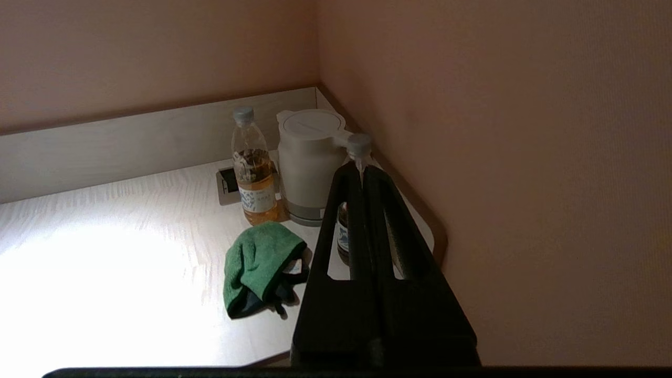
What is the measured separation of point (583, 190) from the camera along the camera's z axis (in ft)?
0.836

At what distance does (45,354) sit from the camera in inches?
18.49

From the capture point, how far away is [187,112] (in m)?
0.734

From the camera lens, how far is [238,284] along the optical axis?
1.740 feet

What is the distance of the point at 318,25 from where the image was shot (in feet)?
2.391

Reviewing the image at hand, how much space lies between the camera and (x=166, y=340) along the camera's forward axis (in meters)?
0.483

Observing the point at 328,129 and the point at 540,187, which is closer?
the point at 540,187

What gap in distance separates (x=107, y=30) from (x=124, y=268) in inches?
17.05

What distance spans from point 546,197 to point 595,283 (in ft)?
0.248

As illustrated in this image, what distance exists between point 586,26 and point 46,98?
0.847 metres

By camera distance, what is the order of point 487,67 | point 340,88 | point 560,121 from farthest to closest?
point 340,88, point 487,67, point 560,121

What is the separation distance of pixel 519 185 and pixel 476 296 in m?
0.171

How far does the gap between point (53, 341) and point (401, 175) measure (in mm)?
561

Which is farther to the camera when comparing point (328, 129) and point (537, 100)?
point (328, 129)

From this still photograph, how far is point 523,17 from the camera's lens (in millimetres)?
266

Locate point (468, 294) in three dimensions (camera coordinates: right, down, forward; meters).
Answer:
(0.168, 0.133, 0.432)

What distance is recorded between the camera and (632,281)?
0.238 meters

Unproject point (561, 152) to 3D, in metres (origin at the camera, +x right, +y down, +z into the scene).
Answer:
(0.176, -0.029, 0.264)

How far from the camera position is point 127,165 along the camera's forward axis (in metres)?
0.758

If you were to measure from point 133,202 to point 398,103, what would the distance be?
0.588 metres

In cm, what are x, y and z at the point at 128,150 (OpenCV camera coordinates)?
(-45.9, -8.7, 74.0)

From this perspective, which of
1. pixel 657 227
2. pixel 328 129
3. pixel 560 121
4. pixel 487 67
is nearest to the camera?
pixel 657 227

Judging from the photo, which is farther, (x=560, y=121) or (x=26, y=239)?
(x=26, y=239)
